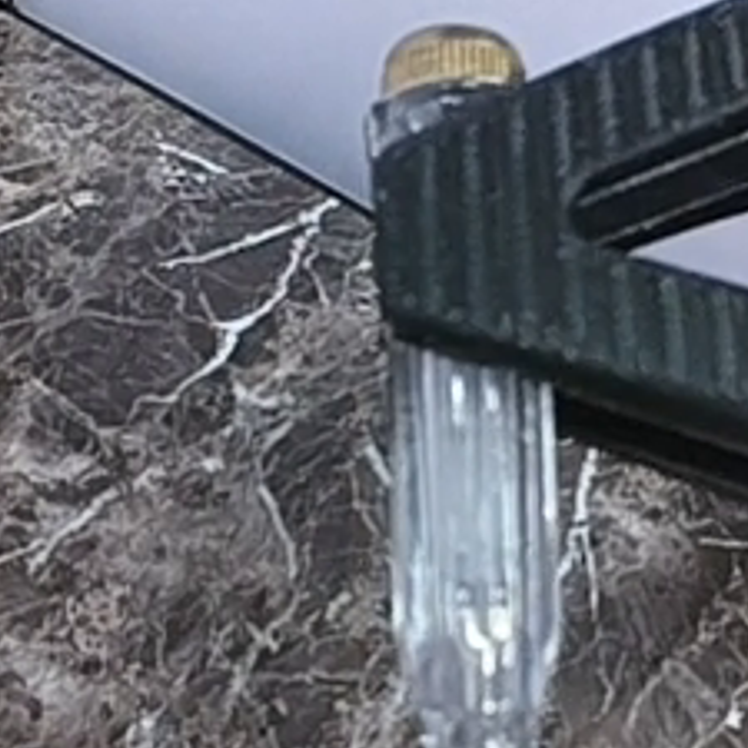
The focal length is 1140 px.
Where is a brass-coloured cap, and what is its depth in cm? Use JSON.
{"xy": [443, 58], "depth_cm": 9.5}
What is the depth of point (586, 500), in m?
0.475
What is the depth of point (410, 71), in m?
0.096
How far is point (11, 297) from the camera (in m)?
0.437
